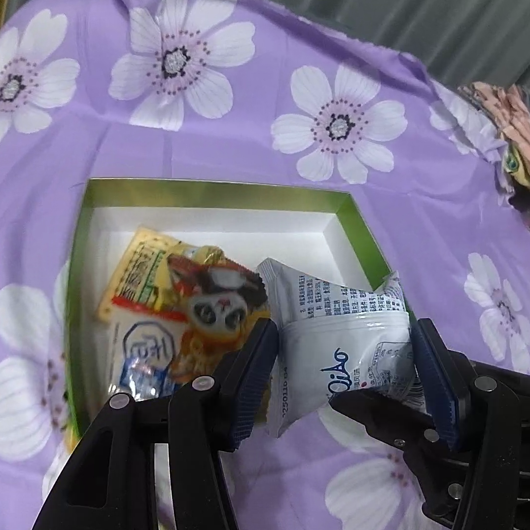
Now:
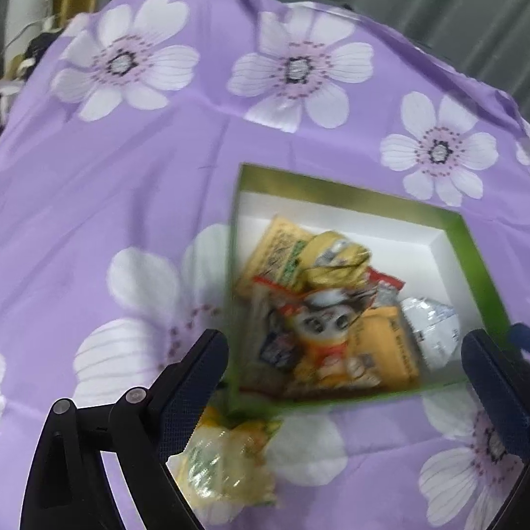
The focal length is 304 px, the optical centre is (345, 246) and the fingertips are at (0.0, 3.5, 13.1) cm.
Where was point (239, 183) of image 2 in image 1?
[84, 202]
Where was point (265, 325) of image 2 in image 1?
[123, 350]
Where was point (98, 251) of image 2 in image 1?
out of view
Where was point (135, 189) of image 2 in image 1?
[13, 221]
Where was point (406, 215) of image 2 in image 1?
[289, 203]
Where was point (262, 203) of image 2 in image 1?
[124, 215]
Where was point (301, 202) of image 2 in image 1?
[166, 208]
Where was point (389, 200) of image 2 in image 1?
[267, 191]
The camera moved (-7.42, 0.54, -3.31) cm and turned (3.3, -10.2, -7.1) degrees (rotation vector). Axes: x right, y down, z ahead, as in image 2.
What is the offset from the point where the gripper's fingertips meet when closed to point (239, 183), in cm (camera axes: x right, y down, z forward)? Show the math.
In image 1: (84, 202)
Lens distortion: too large to triangulate
Estimated depth: about 23.5 cm
Right of the camera: about -8.7 cm
Down from the camera: about -5.2 cm
From the fingertips = (right, down, depth) - fingertips = (-8.7, -5.2, 23.5) - (0.0, 3.5, 13.1) = (-8.7, -8.7, 10.4) cm
Would the fingertips close on that exact spot? no
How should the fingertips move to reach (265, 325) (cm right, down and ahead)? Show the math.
In image 1: (123, 350)
Lens distortion: too large to triangulate
Estimated depth: about 21.5 cm
Right of the camera: about -5.9 cm
Down from the camera: about 5.9 cm
From the fingertips = (right, down, depth) - fingertips = (-5.9, 5.9, 21.5) - (0.0, 3.5, 13.1) = (-5.9, 2.4, 8.4) cm
Would the fingertips close on that exact spot? no
